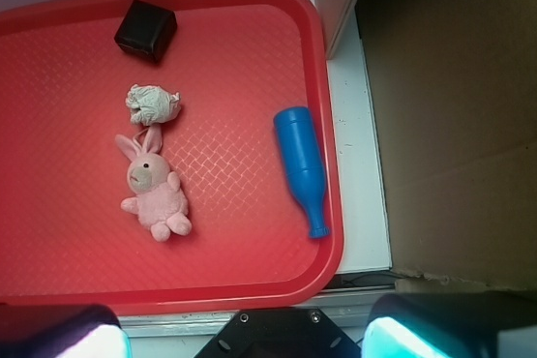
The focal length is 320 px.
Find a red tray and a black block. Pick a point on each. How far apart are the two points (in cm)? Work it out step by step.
Red tray: pixel (322, 253), depth ≈ 27.0 cm
Black block: pixel (146, 31), depth ≈ 28.0 cm
Difference in the image plane ≈ 25.0 cm
Depth difference = 28.0 − 27.0 = 1.0 cm
Straight-line distance = √(difference in the image plane² + depth difference²) = √(25.0² + 1.0²) = 25.0 cm
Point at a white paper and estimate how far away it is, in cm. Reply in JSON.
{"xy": [152, 103], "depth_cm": 26.0}
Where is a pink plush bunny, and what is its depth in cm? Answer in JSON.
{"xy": [154, 189], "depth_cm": 25.4}
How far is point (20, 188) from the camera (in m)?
0.289
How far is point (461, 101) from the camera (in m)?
0.171
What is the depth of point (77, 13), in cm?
29.6
